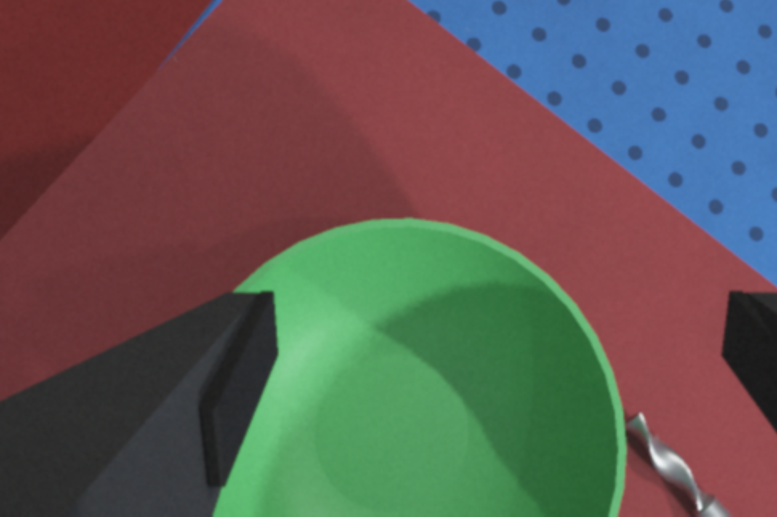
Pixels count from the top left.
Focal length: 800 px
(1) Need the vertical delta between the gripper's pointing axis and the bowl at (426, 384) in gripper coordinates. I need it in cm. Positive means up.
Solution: -11.3
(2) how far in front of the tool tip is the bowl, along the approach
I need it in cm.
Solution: 17.8
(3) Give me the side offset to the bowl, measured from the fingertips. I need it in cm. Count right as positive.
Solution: -1.4
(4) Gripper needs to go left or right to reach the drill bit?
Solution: right
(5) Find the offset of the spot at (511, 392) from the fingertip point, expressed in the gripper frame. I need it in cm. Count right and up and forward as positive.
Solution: (2.1, -11.4, 17.4)
